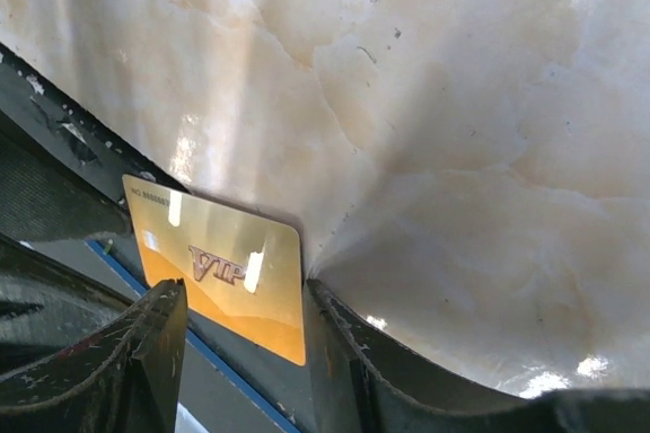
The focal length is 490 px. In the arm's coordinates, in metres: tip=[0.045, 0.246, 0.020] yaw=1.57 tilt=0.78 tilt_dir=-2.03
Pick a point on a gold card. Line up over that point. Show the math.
Gold card: at (210, 245)
Spot straight below the gripper: (267, 270)
Gap right in the picture ~ -0.025 m
Gap up in the picture ~ -0.002 m
Picture right, in the arm's axes = (cos(yaw), sin(yaw)) = (cos(1.57), sin(1.57)) = (0.001, 1.000)
Picture up, in the arm's axes = (-sin(yaw), cos(yaw)) = (-1.000, 0.001)
Move = gap right * picture right + gap up * picture up = -0.025 * (0.001, 1.000) + (-0.002) * (-1.000, 0.001) = (0.002, -0.025) m
Goal = tip + move = (0.045, 0.246) + (0.002, -0.025) = (0.047, 0.221) m
Distance to move = sqrt(0.002**2 + (-0.025)**2) = 0.025 m
Lined up before the move (within 0.02 m)? 0.025 >= 0.02, so no
